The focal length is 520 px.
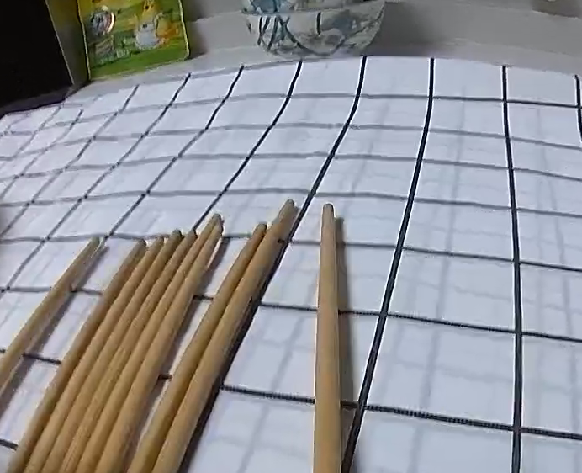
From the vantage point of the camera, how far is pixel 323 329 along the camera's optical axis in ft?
0.548

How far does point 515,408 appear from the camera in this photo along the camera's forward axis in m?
0.136

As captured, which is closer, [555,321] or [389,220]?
[555,321]

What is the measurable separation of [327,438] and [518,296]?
0.298 feet

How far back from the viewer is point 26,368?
0.606 feet

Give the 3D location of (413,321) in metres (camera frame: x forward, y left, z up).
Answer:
(0.172, -0.042, -0.028)

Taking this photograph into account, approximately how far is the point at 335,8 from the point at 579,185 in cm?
22.6

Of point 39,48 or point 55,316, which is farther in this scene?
point 39,48

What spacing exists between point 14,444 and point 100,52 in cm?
49.6

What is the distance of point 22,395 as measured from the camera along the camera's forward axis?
0.568 feet

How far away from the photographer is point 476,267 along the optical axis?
7.48 inches

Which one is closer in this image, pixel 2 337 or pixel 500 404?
pixel 500 404

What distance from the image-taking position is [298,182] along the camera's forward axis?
10.26 inches

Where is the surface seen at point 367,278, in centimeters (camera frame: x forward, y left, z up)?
(19.4, -2.9, -1.5)

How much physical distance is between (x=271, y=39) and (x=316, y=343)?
0.993ft

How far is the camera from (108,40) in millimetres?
532

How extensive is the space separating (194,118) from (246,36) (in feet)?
0.709

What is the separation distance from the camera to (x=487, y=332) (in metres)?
0.163

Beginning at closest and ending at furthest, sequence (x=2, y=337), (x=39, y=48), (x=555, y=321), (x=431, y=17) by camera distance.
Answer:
(x=555, y=321), (x=2, y=337), (x=431, y=17), (x=39, y=48)

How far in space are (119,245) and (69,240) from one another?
0.127ft

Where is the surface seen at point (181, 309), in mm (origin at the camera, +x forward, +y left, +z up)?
(189, 41, -26)

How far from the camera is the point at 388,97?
12.88 inches

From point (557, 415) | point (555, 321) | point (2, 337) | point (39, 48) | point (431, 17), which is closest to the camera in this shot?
point (557, 415)
